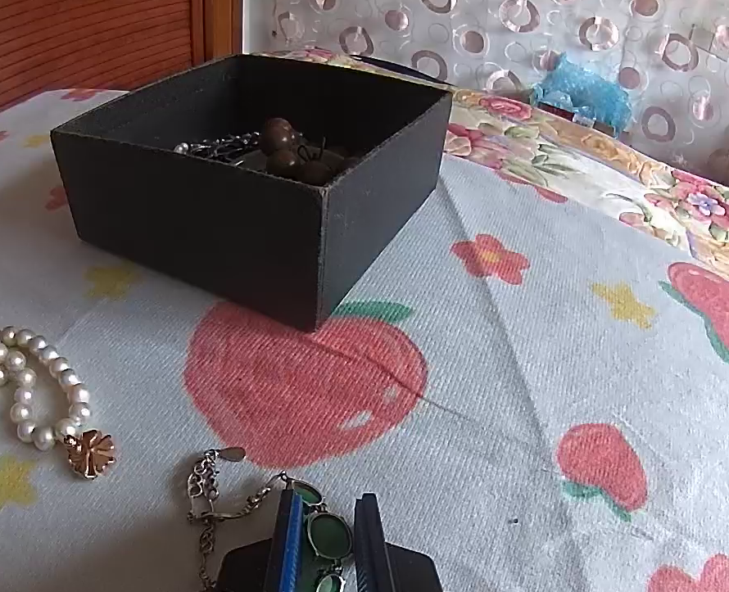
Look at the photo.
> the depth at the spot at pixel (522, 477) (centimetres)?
It's about 13.8cm away.
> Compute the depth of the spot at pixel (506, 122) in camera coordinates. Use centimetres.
About 118.1cm from the camera.
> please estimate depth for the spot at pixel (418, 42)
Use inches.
Around 75.1in.
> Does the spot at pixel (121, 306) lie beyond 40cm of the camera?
nope
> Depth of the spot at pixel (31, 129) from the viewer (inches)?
Maybe 12.7in.
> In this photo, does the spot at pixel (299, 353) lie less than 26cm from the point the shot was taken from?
yep
